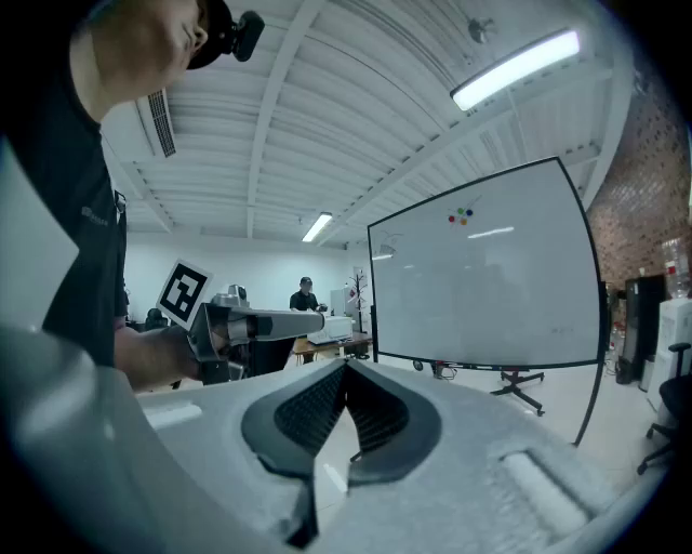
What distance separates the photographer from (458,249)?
0.702m

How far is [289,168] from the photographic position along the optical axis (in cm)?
194.5

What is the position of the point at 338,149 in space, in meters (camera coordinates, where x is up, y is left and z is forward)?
(1.556, 0.096, 1.712)

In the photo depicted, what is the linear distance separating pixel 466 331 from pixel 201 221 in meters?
4.519

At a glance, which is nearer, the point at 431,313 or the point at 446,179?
the point at 431,313

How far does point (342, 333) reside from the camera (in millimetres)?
1793

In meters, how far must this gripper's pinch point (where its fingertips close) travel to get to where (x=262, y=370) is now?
0.166

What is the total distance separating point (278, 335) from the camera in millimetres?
171

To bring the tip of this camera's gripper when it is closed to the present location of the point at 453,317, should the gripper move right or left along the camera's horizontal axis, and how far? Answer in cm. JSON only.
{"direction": "right", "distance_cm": 52.4}

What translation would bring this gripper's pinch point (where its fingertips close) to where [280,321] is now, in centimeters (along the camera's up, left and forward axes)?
(0.2, 6.7, 6.6)

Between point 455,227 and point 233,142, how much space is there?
7.792ft

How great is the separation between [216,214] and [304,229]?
1.925 m

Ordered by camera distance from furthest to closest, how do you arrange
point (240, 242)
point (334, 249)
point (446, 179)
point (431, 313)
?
point (334, 249) → point (240, 242) → point (446, 179) → point (431, 313)

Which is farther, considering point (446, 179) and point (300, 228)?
point (300, 228)

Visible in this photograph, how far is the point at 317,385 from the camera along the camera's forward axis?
76 millimetres

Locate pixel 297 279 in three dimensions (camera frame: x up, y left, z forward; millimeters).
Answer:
(-70, 1198, 3916)

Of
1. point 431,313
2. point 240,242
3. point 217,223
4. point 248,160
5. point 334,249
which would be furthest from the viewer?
point 334,249

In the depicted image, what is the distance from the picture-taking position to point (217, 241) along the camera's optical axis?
320.5 cm

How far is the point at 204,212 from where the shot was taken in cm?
252.1

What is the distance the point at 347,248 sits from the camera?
4629 millimetres

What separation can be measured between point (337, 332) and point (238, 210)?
9.431 feet

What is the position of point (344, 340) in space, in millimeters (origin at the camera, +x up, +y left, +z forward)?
(-719, 27, 1784)

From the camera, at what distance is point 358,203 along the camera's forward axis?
279.0 centimetres

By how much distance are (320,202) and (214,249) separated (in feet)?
8.833

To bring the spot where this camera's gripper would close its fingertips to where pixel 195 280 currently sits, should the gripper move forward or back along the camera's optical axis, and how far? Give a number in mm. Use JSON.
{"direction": "forward", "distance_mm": 41}

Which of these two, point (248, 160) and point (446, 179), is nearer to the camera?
point (248, 160)

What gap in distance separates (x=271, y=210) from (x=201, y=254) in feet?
6.677
